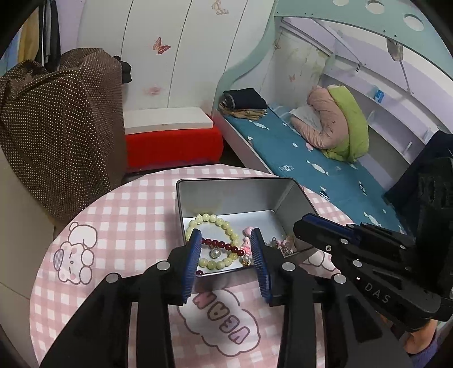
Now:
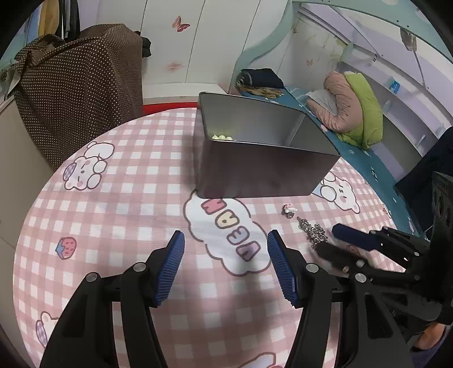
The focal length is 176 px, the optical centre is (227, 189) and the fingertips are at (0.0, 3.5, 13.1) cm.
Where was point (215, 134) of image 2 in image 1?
[197, 214]
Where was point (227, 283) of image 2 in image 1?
[223, 363]
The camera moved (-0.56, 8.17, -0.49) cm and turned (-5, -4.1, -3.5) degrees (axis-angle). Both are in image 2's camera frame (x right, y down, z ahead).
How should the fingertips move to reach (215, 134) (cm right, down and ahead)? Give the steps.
Same point in image 1: (197, 214)
Lens distortion: small
Corrected for the turn = (197, 214) rotated by (5, 4.1, 3.5) degrees = (209, 197)
Shift in y = 197 - 134 = 63 px
Pixels from centre = 197 - 189 = 8 px
Depth = (focal length × move down - pixels from centre × move ahead) / shift = (176 × 8.17 - 8 × (-0.49)) / 63 = (1437.92 - (-3.92)) / 63 = 1441.84 / 63 = 22.9 cm
Right of the camera ≈ -1.7 cm
Down from the camera ≈ -7.4 cm
Offset = (right, down, depth) - fingertips = (-1.7, -7.4, 22.9) - (0.0, 3.5, 13.1) = (-1.7, -10.9, 9.8) cm
Would closing now pinch that exact spot? no
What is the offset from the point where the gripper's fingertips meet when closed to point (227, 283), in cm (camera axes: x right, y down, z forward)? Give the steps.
Same point in image 1: (223, 363)
Lens distortion: too large to triangulate
Depth by eye ≈ 12.5 cm
Right of the camera ≈ 0.0 cm
Down from the camera ≈ 7.4 cm
Offset = (right, down, depth) - fingertips = (0.0, 7.4, 12.5) - (0.0, 3.5, 13.1) = (0.0, 3.9, -0.6) cm
Would closing now pinch that exact spot? no
